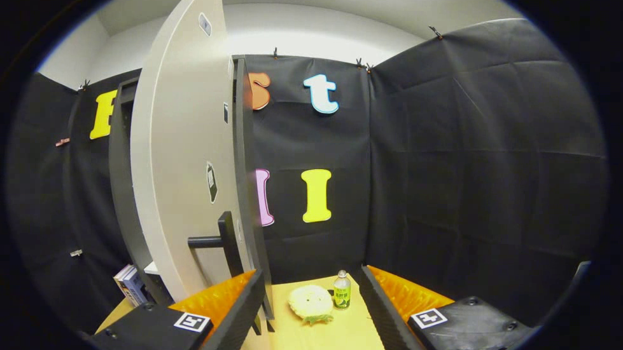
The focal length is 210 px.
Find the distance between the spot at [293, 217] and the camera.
105.8 cm
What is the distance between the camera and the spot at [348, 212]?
116.4 cm
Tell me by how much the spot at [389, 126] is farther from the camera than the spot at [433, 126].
26.7 cm
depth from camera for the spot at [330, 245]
113.5 cm
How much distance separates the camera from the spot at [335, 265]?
115.2 cm
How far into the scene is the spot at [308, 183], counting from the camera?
107.6 cm
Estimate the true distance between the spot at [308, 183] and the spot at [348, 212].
31.4 cm
